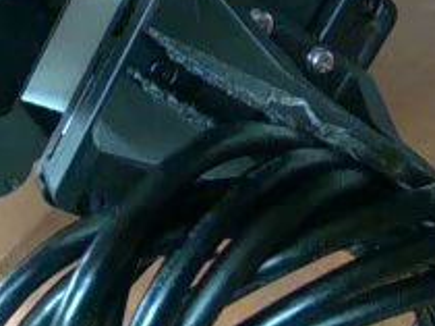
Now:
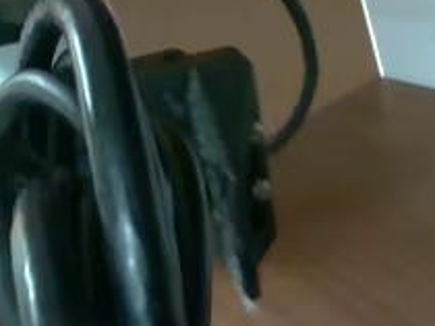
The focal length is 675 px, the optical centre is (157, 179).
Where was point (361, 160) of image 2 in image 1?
hidden
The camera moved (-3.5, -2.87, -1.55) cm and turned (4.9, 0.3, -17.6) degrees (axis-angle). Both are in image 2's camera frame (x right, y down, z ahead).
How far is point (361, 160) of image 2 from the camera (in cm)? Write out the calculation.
Match in image 1: hidden, so can't triangulate
Depth by eye ≈ 94.5 cm
